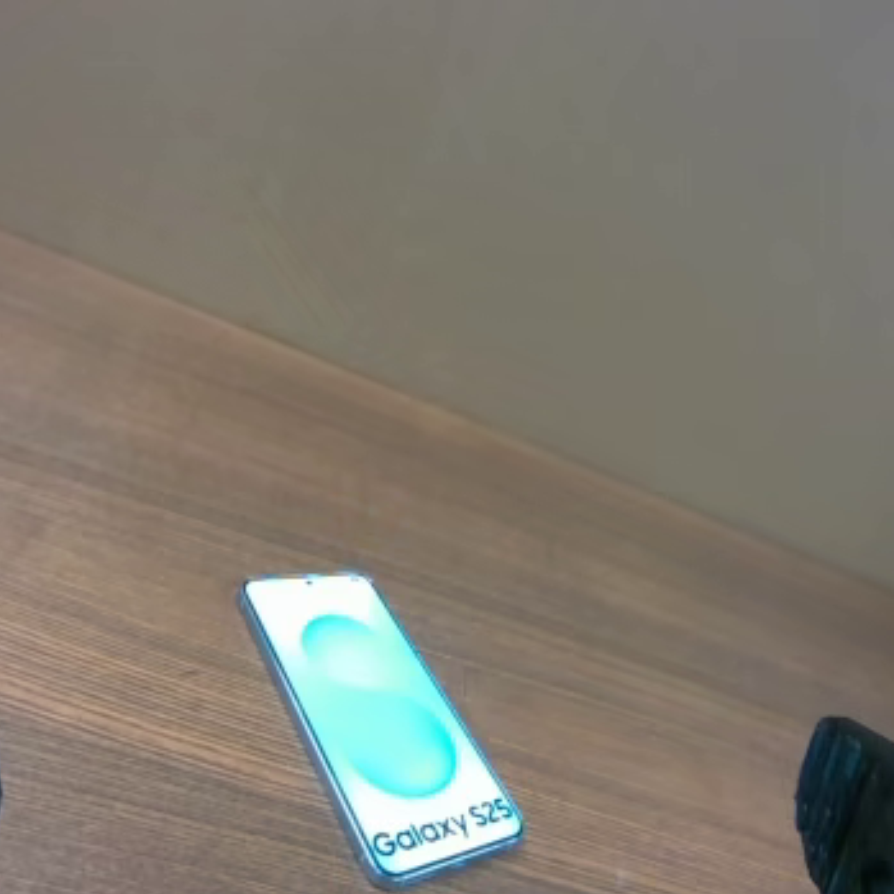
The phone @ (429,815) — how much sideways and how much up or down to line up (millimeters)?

right by 7 mm, then down by 182 mm

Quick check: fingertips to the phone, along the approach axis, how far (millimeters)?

149 mm

